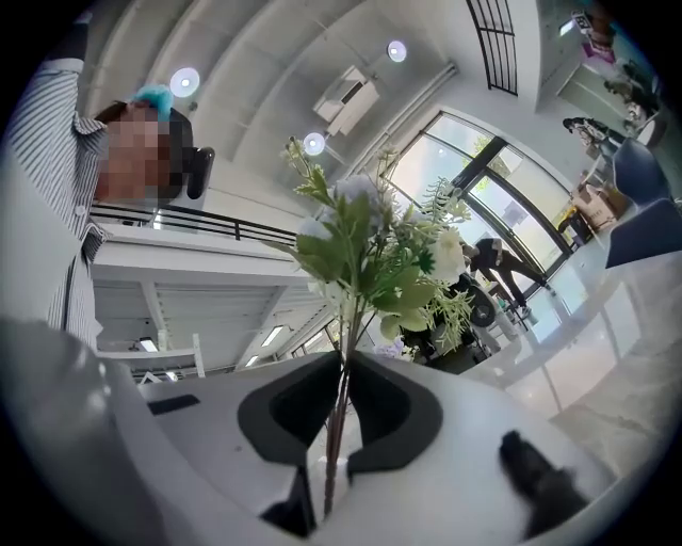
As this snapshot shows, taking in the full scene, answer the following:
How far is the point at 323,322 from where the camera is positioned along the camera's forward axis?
4984 millimetres

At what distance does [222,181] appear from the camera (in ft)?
10.815

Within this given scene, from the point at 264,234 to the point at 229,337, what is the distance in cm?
268.9

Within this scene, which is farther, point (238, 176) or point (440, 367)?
point (238, 176)

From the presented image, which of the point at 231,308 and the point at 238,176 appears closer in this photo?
the point at 231,308

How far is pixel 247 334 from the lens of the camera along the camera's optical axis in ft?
11.903

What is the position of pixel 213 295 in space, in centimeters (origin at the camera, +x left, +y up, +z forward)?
(205.8, -36.3, 213.0)

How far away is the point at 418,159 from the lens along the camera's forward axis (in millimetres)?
3499

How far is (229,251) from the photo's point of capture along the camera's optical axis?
177.8 cm

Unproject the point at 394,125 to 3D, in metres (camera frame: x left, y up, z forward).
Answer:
(-1.308, 3.819, 3.207)

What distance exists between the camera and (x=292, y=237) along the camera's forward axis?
3.398 meters

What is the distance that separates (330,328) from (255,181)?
4981 millimetres

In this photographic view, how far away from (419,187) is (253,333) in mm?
5453

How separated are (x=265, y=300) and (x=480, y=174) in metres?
5.156

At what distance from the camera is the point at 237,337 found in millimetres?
3470

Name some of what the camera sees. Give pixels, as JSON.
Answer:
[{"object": "stems", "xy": [338, 411]}]

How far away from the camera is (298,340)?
18.590 ft

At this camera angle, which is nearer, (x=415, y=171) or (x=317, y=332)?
(x=415, y=171)
